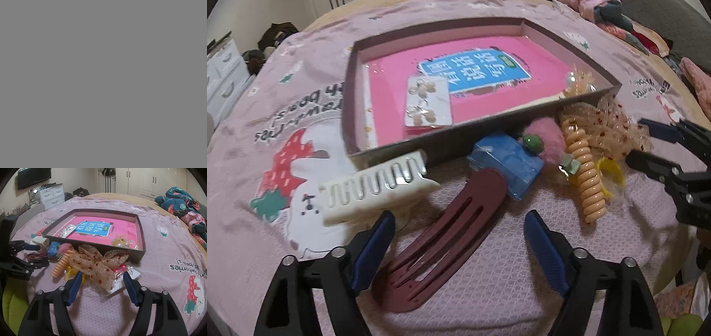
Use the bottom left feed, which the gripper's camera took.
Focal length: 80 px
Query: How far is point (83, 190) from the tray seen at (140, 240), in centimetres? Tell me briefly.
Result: Straight-line distance, point (83, 190) to the tray seen at (140, 240): 249.0 cm.
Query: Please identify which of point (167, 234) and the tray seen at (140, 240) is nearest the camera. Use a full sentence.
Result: When point (167, 234) and the tray seen at (140, 240) are compared by distance to the camera, the closer is the tray seen at (140, 240).
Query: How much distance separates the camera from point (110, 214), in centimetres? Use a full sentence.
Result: In camera coordinates, point (110, 214) has a depth of 32.0 cm.
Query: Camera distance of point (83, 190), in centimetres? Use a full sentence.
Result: The distance between the lens and point (83, 190) is 173.8 cm.
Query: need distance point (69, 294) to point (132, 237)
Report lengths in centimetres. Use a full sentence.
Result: A string stretched from point (69, 294) to point (132, 237) would measure 22.8 cm.
